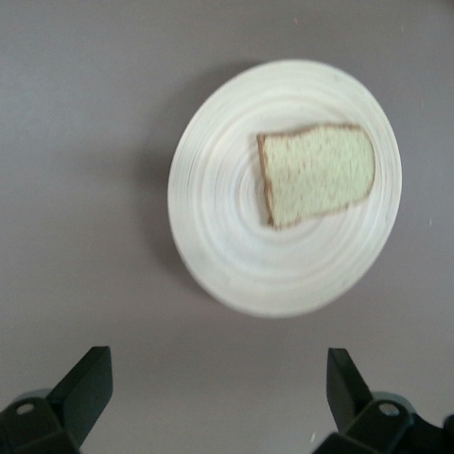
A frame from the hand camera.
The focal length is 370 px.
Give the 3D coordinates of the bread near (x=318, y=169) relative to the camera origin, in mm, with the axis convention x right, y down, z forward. (93, -75, 449)
